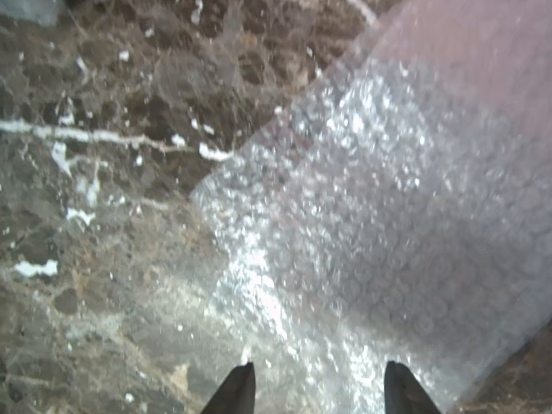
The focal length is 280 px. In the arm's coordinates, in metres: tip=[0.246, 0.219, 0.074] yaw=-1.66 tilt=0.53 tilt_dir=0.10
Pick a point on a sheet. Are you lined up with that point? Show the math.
Sheet: at (439, 200)
Going straight down, the gripper lands at: (328, 324)
Error right in the picture ≈ 0.059 m
Error up in the picture ≈ 0.063 m
Picture right, in the arm's axes = (cos(yaw), sin(yaw)) = (cos(-1.66), sin(-1.66)) = (-0.089, -0.996)
Picture up, in the arm's axes = (-sin(yaw), cos(yaw)) = (0.996, -0.089)
Move = error right × picture right + error up × picture up = 0.059 × (-0.089, -0.996) + 0.063 × (0.996, -0.089) = (0.057, -0.064) m
Goal = tip + move = (0.246, 0.219) + (0.057, -0.064) = (0.303, 0.155) m
Distance to move = √(0.057² + (-0.064)²) = 0.086 m
Lined up (within 0.02 m)? 0.086 ≥ 0.02, so no
